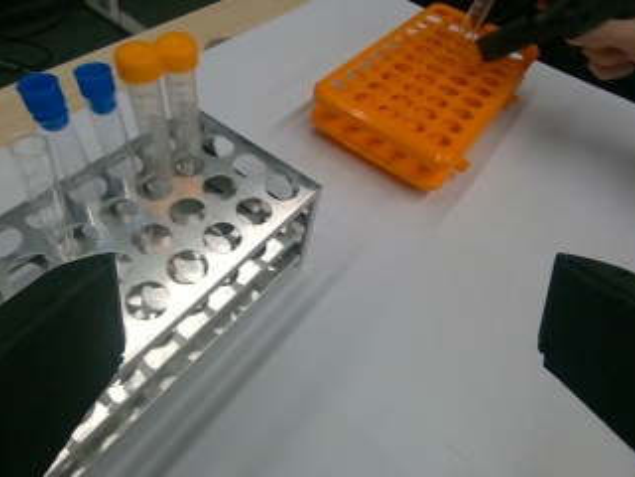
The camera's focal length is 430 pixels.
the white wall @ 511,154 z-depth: No white wall in this image
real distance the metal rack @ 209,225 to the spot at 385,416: 0.14 m
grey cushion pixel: Not in the image
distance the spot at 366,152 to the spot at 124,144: 0.19 m
